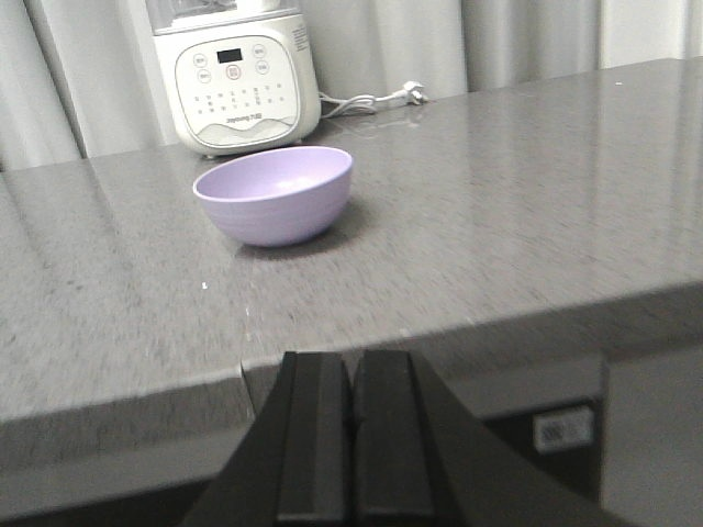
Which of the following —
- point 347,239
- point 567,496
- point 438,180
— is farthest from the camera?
point 438,180

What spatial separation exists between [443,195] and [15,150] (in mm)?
742

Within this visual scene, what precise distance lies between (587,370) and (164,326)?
0.278m

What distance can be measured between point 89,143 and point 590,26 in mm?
834

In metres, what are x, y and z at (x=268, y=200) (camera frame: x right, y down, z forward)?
(-0.063, -0.033, 0.398)

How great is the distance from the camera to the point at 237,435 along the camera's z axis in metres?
0.334

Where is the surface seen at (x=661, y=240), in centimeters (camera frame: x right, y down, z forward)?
(20.8, -0.3, 37.4)

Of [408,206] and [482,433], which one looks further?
[408,206]

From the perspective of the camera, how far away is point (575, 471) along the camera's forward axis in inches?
15.28

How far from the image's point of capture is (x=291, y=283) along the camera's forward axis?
1.290 ft

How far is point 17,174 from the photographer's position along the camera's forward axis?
86.0cm

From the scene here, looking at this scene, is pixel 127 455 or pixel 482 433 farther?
pixel 127 455

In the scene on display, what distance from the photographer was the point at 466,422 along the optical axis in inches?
3.43

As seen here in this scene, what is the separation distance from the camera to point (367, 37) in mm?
873

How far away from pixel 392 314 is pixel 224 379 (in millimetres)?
107

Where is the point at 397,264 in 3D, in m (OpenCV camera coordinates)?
(0.031, 0.014, 0.397)

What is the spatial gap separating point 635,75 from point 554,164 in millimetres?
421

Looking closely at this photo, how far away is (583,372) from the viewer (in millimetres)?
352

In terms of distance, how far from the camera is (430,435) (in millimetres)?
84

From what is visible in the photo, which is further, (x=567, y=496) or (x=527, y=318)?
(x=527, y=318)

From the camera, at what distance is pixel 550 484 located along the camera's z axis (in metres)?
0.072

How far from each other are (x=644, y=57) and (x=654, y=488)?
0.766 meters

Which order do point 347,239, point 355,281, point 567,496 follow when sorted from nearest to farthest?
point 567,496
point 355,281
point 347,239
